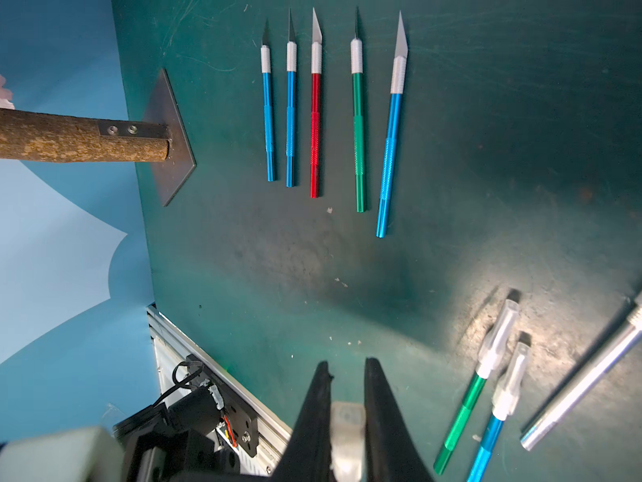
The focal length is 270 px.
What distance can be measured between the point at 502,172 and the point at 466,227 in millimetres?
35

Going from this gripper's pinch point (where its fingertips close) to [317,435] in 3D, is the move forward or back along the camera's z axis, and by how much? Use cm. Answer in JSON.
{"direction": "back", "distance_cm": 3.0}

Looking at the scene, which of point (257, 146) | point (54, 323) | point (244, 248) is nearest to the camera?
point (257, 146)

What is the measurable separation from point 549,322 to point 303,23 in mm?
259

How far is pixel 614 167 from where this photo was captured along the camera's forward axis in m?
0.11

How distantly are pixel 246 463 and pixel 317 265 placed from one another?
344 millimetres

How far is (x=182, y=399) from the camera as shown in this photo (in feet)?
1.38

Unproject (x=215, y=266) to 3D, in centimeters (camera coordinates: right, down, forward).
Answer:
(-14.1, 3.1, 38.3)

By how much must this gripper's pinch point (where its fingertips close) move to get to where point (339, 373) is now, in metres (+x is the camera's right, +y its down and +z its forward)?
(0.010, 0.069, 0.161)

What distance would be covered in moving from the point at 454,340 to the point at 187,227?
38.3 centimetres

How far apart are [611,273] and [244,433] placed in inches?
16.84

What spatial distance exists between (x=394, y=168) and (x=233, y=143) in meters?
0.20

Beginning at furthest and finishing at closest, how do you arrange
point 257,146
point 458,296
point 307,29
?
point 257,146 → point 307,29 → point 458,296

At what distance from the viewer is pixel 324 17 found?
0.20m

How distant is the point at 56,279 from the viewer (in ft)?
1.74

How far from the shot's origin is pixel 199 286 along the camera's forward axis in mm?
427

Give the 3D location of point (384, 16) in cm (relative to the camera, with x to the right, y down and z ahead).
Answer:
(4.2, -13.7, 16.7)

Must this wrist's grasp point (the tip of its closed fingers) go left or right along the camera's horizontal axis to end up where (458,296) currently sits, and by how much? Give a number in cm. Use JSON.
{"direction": "right", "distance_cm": 8.1}

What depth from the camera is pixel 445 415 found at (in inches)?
7.61

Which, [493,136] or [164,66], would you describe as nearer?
[493,136]

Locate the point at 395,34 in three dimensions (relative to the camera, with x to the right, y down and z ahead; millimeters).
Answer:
(49, -124, 165)

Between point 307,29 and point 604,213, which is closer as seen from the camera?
point 604,213

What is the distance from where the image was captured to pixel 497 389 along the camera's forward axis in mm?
162

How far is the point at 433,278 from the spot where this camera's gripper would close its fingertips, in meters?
0.11

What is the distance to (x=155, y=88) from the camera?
0.41 metres

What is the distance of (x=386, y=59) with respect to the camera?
17.2cm

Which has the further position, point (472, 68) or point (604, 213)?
point (472, 68)
